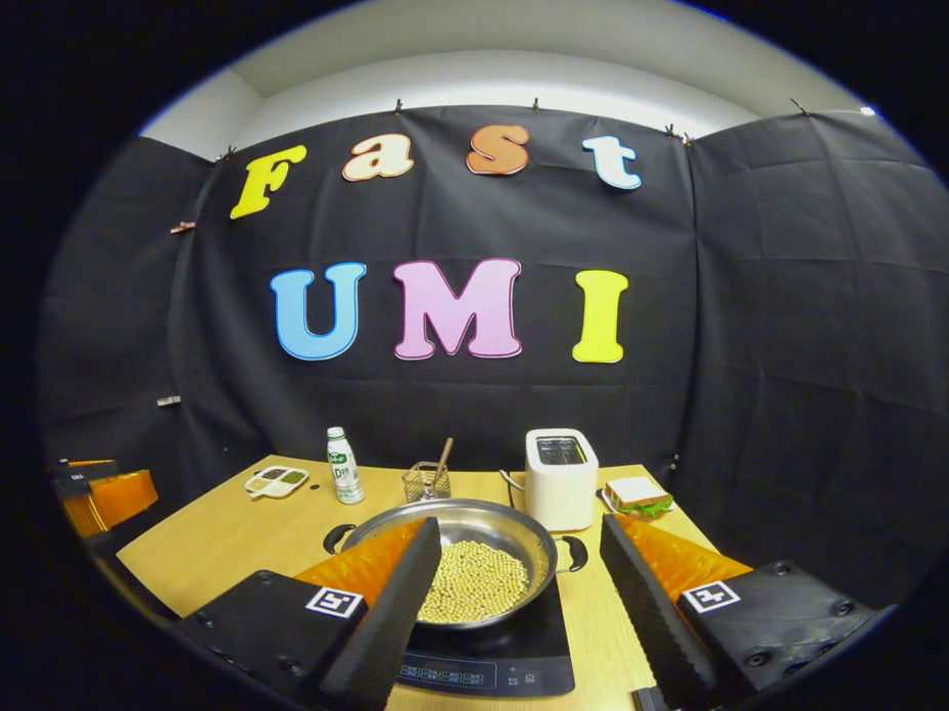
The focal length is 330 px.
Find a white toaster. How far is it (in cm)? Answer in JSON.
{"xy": [560, 477], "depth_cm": 53.7}
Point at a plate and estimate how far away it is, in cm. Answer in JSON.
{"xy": [610, 505], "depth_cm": 63.3}
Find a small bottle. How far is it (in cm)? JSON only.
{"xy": [342, 466], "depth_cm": 62.4}
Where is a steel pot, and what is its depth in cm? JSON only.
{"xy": [488, 533], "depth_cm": 46.8}
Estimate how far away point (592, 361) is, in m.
0.983
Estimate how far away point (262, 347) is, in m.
0.804
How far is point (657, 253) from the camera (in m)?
0.955
